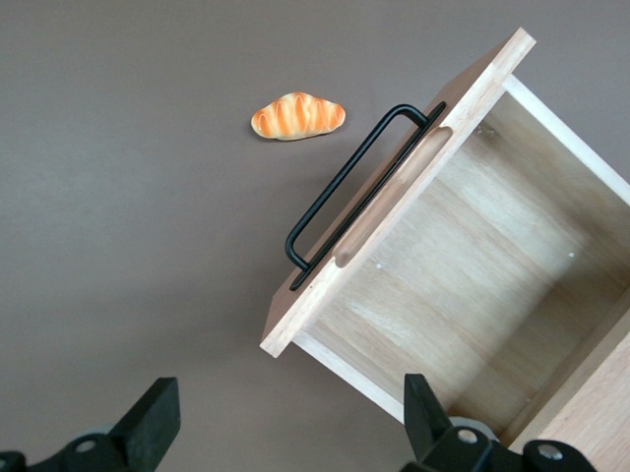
Camera distance of the top drawer at (463, 257)? [centimetres]
=> Around 39.3 centimeters
Farther one, point (111, 440) or point (12, 186)?
=> Point (12, 186)
does point (593, 70) sit further than 40 centimeters away from the lens
Yes or no?
=> Yes
distance from camera to the small orange bread roll at (297, 115)? [centimetres]
=> Around 53.7 centimeters
Let me know the depth of point (483, 18). [centimetres]
=> Around 56.6 centimeters
